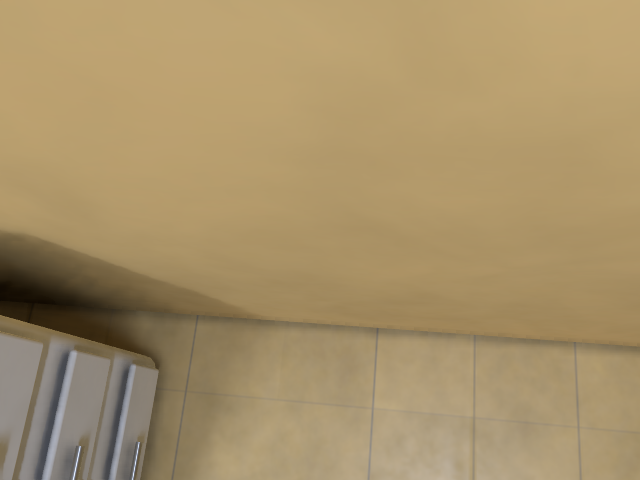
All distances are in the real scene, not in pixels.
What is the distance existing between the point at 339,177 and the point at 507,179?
202mm

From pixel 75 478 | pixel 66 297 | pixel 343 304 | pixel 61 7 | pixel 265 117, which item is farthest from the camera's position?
pixel 66 297

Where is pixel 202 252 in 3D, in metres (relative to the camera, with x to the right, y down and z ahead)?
(-0.232, 0.025, 1.121)

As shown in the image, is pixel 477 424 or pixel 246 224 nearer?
pixel 246 224

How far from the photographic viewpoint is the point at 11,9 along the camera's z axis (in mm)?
456

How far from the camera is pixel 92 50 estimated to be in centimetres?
50.0

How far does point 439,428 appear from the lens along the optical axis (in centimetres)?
169.7

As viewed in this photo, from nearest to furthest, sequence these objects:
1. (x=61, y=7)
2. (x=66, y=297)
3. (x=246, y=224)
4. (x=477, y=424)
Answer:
(x=61, y=7)
(x=246, y=224)
(x=477, y=424)
(x=66, y=297)

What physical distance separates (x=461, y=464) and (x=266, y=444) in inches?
23.04

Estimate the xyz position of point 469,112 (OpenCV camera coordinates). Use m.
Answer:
(0.143, -0.122, 0.541)

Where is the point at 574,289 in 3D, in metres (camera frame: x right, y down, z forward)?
(0.509, 0.099, 1.133)

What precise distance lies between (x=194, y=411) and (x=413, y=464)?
0.696m

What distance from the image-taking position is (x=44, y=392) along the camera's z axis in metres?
1.245

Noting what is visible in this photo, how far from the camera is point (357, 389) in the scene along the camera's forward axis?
69.28 inches

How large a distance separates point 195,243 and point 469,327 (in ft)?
3.039

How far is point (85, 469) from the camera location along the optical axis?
4.474ft

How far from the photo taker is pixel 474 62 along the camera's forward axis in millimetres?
467

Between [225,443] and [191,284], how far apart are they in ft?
2.018

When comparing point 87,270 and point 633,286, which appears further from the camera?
point 87,270

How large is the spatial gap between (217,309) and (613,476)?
1.243 m

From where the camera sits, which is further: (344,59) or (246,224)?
(246,224)

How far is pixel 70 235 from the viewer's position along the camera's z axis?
1.089m

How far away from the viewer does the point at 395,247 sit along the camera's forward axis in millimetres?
973
